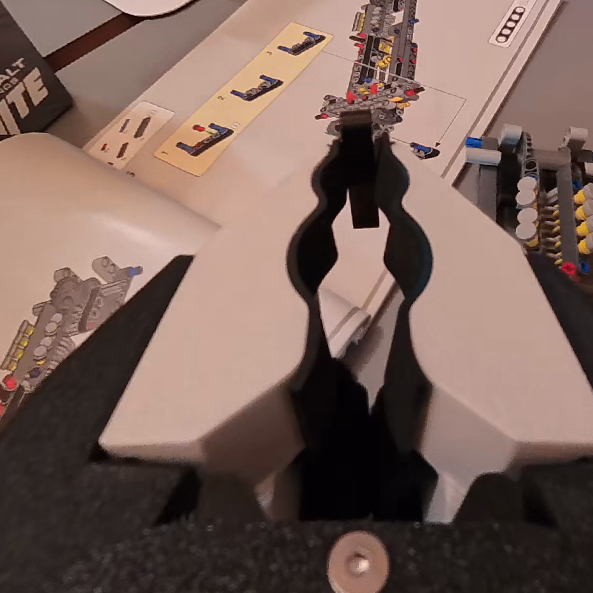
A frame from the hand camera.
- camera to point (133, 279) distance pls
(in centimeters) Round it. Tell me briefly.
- Along the camera's viewing axis, point (133, 279) is 23 centimeters out.
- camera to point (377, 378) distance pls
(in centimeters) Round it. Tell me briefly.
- Along the camera's viewing axis, point (377, 378) is 21 centimeters out.
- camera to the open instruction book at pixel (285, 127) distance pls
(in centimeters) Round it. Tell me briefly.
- Along the camera's viewing axis, the open instruction book at pixel (285, 127) is 28 centimeters out.
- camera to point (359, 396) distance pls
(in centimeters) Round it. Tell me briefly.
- Along the camera's viewing axis, point (359, 396) is 21 centimeters out.
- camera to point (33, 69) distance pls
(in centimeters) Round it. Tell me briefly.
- Along the camera's viewing axis, point (33, 69) is 29 centimeters out.
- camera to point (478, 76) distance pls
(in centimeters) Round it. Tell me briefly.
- Along the camera's viewing axis, point (478, 76) is 27 centimeters out.
